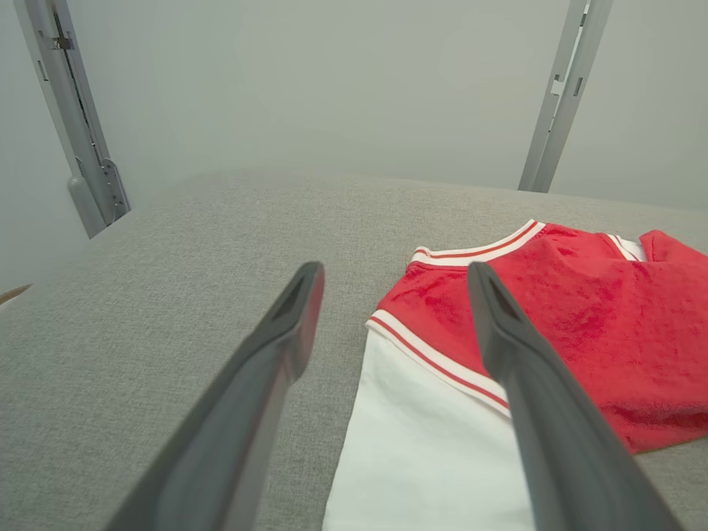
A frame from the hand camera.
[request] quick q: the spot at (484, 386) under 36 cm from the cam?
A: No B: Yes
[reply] B
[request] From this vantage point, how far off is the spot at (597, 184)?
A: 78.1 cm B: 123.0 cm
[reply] A
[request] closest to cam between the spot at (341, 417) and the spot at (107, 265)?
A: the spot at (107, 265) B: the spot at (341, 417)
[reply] B
